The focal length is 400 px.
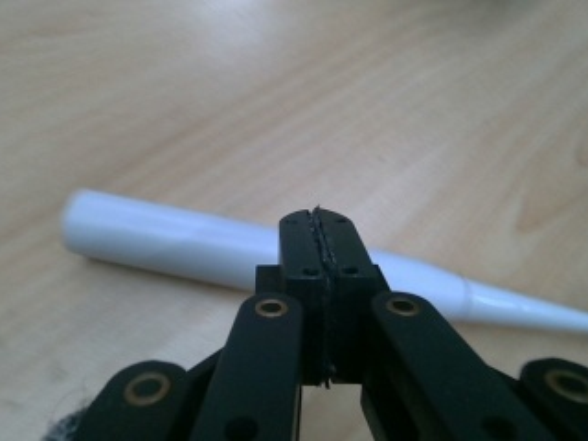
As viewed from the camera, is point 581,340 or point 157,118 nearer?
point 581,340

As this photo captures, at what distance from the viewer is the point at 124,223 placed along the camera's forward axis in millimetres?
144

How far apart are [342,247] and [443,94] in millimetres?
162

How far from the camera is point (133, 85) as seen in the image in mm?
197

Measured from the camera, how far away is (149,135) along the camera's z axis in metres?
0.185

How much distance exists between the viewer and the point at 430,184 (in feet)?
0.623

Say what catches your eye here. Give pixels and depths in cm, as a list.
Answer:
- toothbrush (184,243): 14.5 cm

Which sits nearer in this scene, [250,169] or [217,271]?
[217,271]

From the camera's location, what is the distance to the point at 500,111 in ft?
0.708

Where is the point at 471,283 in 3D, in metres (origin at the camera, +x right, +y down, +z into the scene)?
(0.069, 0.025, 0.159)

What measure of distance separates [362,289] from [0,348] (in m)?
0.136

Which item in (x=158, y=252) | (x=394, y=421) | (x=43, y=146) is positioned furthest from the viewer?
(x=43, y=146)

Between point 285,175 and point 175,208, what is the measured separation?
0.054 meters

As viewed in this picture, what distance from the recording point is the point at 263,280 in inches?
3.60

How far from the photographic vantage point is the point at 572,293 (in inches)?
6.81

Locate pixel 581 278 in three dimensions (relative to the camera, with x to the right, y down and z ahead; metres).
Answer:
(0.123, 0.025, 0.177)

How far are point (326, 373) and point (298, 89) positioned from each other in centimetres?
16.1

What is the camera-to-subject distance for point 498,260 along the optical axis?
0.176 metres
